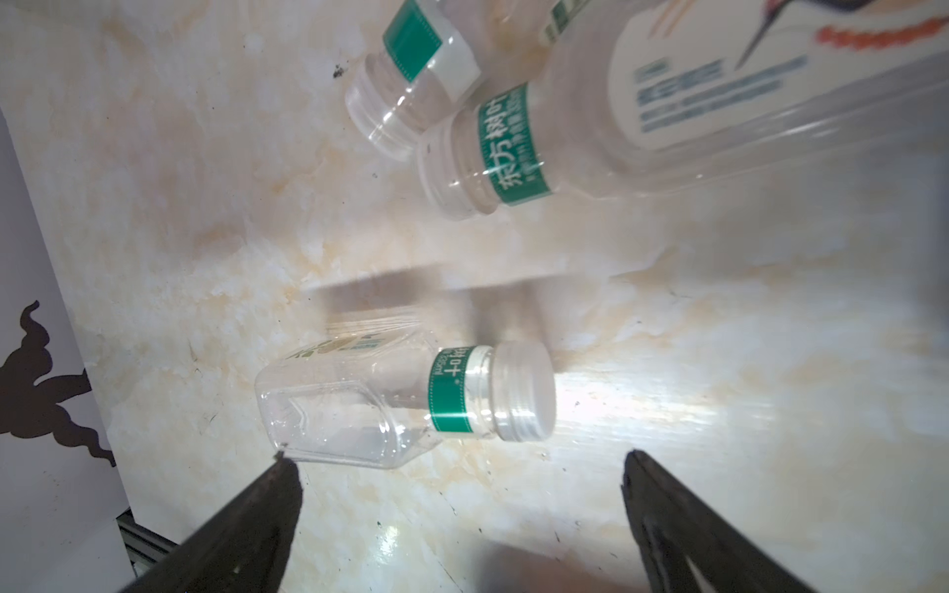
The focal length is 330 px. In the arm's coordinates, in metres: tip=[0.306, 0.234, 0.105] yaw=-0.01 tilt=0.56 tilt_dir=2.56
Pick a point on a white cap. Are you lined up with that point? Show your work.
White cap: pixel (377, 120)
Going straight down, the gripper lands at: (510, 394)
Gap right in the picture ~ -0.058 m
Gap up in the picture ~ 0.104 m
Picture right, in the arm's axes = (cos(yaw), sin(yaw)) = (cos(-0.01), sin(-0.01)) = (1.000, -0.010)
Picture up, in the arm's axes = (-sin(yaw), cos(yaw)) = (0.010, 1.000)
Move = gap right * picture right + gap up * picture up = -0.058 * (1.000, -0.010) + 0.104 * (0.010, 1.000) = (-0.057, 0.105) m
Goal = tip + move = (0.306, 0.234) + (-0.057, 0.105) = (0.249, 0.339) m
Distance to move = sqrt((-0.057)**2 + 0.105**2) = 0.119 m
Lined up (within 0.02 m)? 0.119 >= 0.02, so no
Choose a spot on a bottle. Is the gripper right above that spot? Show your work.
Bottle: pixel (387, 408)
Going straight down, the gripper lands at: (510, 394)
Gap right in the picture ~ -0.057 m
Gap up in the picture ~ -0.016 m
Picture right, in the arm's axes = (cos(yaw), sin(yaw)) = (cos(-0.01), sin(-0.01)) = (1.000, -0.010)
Picture up, in the arm's axes = (-sin(yaw), cos(yaw)) = (0.010, 1.000)
Move = gap right * picture right + gap up * picture up = -0.057 * (1.000, -0.010) + (-0.016) * (0.010, 1.000) = (-0.057, -0.015) m
Goal = tip + move = (0.306, 0.234) + (-0.057, -0.015) = (0.249, 0.219) m
Distance to move = sqrt((-0.057)**2 + (-0.015)**2) = 0.059 m
Lined up (within 0.02 m)? 0.059 >= 0.02, so no
